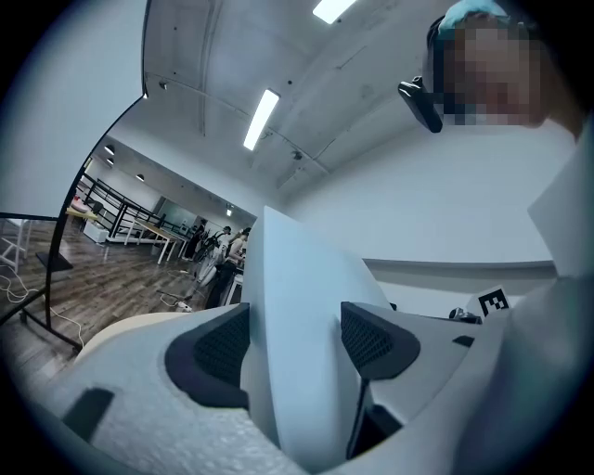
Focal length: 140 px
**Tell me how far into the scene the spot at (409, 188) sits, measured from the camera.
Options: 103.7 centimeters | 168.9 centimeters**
103.7 centimeters

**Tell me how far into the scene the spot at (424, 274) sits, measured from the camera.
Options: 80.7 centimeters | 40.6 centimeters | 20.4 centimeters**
80.7 centimeters

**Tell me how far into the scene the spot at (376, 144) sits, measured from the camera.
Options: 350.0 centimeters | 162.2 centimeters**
162.2 centimeters

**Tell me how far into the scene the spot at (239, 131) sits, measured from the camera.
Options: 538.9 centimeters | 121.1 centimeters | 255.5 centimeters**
255.5 centimeters

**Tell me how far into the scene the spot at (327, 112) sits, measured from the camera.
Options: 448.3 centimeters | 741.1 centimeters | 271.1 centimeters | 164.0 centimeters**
164.0 centimeters

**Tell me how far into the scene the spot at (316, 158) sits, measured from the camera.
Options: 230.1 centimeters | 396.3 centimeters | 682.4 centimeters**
230.1 centimeters

